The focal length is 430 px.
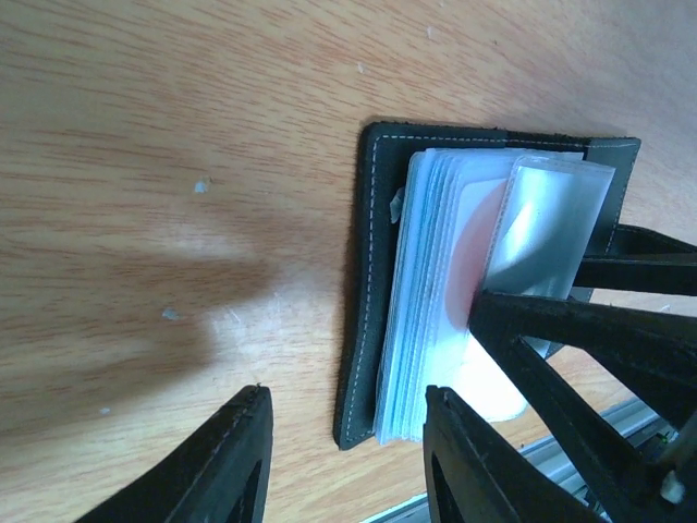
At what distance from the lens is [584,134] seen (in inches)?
6.74

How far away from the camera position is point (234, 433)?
72 millimetres

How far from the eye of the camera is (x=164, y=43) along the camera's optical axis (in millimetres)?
76

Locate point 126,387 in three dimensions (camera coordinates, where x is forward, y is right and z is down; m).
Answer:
(0.094, -0.048, 0.029)

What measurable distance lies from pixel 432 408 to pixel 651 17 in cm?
18.6

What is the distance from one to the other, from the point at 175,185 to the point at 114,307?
2.8 centimetres

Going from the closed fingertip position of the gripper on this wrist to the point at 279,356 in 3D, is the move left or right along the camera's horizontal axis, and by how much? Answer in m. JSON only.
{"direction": "left", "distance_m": 0.019}

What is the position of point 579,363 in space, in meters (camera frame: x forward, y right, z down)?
(0.258, 0.143, 0.064)

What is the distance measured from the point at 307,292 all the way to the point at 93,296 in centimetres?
5.1

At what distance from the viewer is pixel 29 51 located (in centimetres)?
6.6

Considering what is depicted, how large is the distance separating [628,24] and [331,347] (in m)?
0.167

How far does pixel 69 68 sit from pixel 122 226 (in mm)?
28

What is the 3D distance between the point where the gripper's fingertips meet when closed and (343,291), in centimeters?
3.6

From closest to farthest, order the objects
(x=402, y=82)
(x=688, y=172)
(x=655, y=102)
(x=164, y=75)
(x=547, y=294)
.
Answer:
(x=164, y=75) < (x=402, y=82) < (x=547, y=294) < (x=655, y=102) < (x=688, y=172)

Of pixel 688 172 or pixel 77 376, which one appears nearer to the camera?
pixel 77 376

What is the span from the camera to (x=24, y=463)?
86 mm

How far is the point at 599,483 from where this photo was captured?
0.111 metres

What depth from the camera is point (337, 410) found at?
13.8 centimetres

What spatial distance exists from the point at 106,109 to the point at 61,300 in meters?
0.037

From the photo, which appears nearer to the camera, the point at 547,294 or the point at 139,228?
the point at 139,228

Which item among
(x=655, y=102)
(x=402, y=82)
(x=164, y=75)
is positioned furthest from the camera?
(x=655, y=102)

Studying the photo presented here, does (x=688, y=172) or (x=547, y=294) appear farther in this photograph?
(x=688, y=172)

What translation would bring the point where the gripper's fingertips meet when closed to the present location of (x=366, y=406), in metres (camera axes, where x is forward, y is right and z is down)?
(0.044, 0.006, 0.015)

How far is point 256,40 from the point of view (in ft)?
0.279

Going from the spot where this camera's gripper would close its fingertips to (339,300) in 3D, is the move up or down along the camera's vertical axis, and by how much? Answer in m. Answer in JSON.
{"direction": "up", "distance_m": 0.022}

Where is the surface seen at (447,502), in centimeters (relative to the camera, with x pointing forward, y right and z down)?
(8.1, 1.9, 4.7)

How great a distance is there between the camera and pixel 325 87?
98mm
